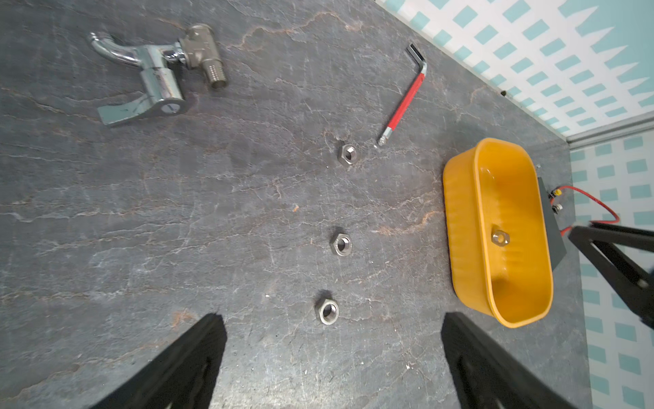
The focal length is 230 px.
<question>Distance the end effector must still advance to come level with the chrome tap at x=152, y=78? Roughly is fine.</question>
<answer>The remaining forward travel before the fingers are even with the chrome tap at x=152, y=78 is 0.16 metres.</answer>
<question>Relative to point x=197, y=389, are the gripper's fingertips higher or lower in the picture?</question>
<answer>The gripper's fingertips are higher in the picture.</answer>
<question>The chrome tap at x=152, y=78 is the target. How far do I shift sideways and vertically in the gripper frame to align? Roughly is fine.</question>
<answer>Aligning the claw with the chrome tap at x=152, y=78 in the gripper frame takes 0.15 metres to the left and 0.09 metres up.</answer>
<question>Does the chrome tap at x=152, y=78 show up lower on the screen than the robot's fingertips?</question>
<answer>No.</answer>
